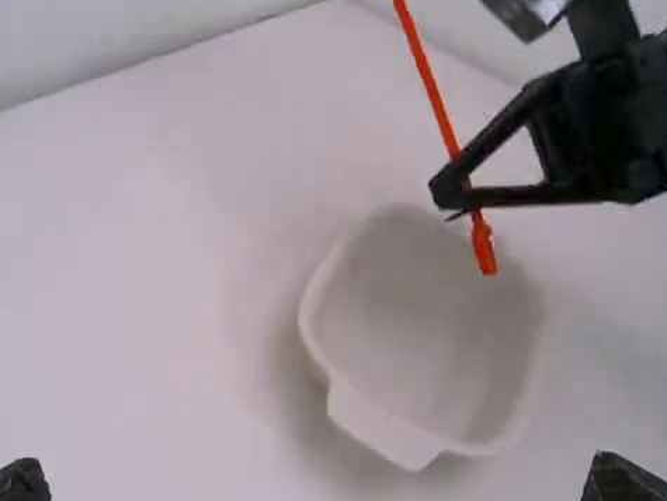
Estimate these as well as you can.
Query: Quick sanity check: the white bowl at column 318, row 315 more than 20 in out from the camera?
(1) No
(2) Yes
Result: (1)
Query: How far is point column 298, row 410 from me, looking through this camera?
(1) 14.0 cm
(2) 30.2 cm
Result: (2)
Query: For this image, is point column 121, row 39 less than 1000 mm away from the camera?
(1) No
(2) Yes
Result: (2)
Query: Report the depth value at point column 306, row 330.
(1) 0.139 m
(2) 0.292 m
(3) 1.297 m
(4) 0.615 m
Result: (2)
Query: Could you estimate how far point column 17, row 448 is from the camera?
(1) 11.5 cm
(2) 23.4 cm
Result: (2)
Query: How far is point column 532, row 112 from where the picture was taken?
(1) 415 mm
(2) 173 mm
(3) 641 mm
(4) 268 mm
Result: (4)
